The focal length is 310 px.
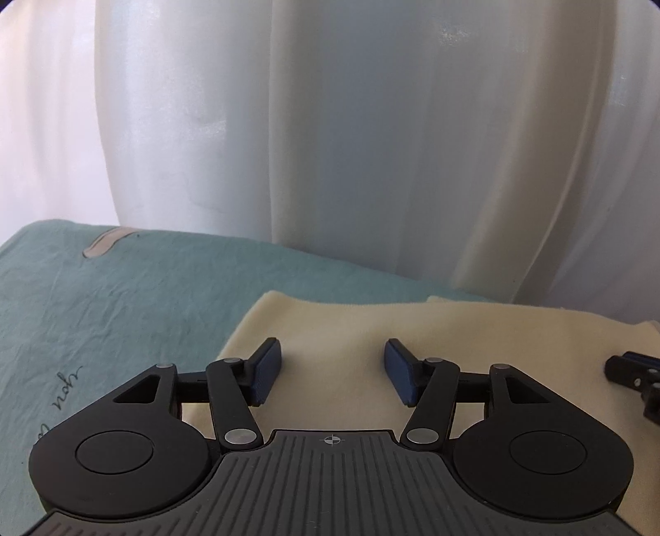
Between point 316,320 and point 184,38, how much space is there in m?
0.269

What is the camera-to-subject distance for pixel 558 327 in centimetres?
18.8

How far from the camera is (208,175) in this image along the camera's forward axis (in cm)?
26.2

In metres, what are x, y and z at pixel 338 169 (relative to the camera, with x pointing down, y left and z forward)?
(-0.082, -0.004, 0.234)

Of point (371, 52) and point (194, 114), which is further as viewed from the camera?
point (194, 114)

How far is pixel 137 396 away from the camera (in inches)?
2.83

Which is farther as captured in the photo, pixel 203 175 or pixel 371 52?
pixel 203 175

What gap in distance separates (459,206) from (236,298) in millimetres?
188

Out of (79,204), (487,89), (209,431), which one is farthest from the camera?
(79,204)

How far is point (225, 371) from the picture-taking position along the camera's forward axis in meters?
0.091

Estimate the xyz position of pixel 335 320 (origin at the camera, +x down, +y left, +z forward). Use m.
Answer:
(0.029, -0.001, 0.181)

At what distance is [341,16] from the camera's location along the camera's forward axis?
164mm

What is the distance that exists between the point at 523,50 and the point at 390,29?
0.329 feet

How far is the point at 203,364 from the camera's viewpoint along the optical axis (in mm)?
167

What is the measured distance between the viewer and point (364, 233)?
0.261 meters

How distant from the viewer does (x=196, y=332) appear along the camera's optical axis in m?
0.185

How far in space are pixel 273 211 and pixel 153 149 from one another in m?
0.148

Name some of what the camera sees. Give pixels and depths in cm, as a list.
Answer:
- pale yellow knit garment (474, 334): 17.2 cm
- teal bed sheet (124, 297): 20.2 cm
